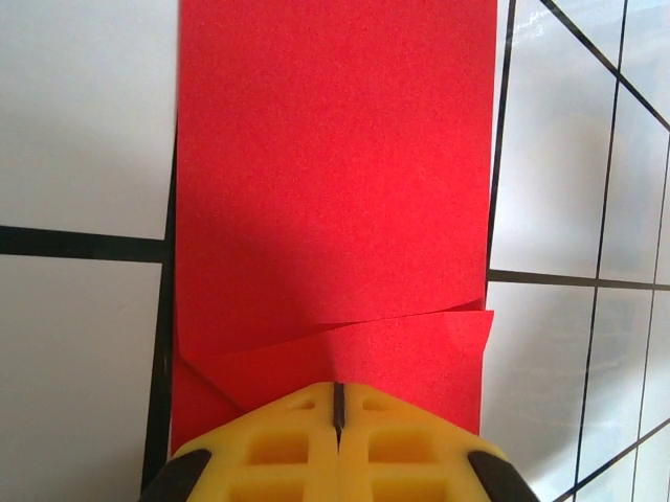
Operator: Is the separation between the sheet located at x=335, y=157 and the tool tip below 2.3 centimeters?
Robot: no
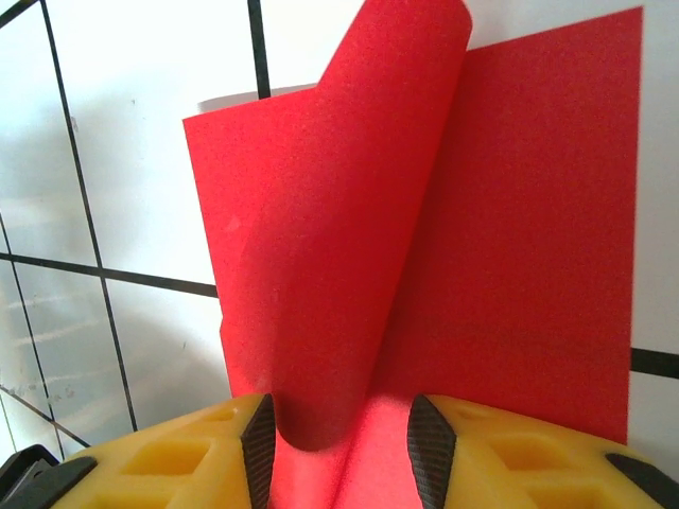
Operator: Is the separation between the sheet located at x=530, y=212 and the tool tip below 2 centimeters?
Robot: no
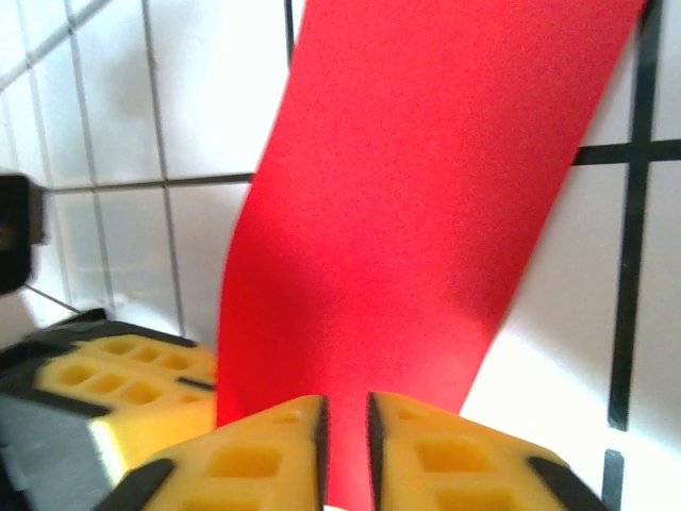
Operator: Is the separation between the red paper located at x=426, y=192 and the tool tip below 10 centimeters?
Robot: yes
